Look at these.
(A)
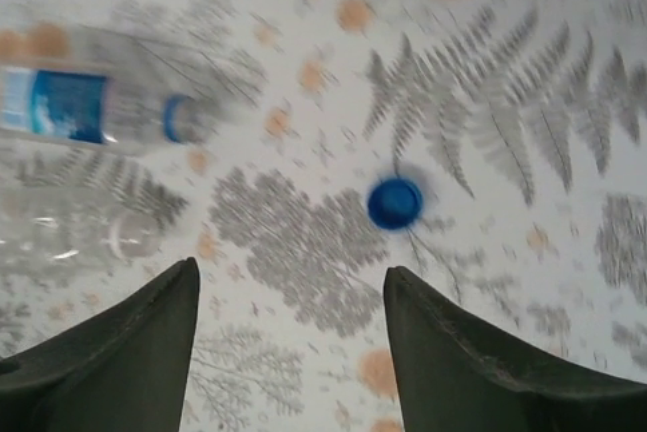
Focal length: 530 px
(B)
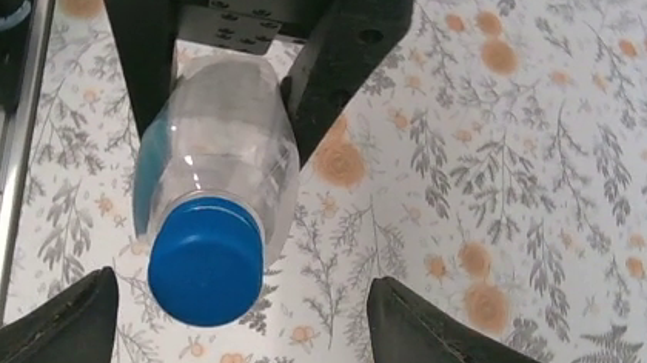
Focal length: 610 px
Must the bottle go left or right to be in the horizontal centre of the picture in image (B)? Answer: right
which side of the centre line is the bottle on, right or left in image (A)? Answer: left
